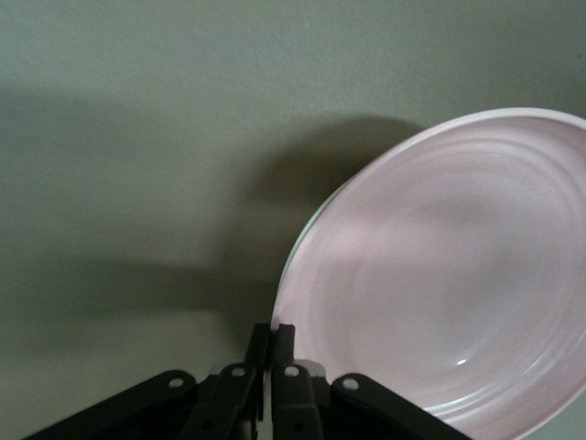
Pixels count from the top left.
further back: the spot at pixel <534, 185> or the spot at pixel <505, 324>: The spot at pixel <505, 324>
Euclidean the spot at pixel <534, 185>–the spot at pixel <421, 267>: 7 centimeters
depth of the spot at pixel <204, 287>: 21 centimeters
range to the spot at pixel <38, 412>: 21 centimeters
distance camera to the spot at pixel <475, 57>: 20 centimeters
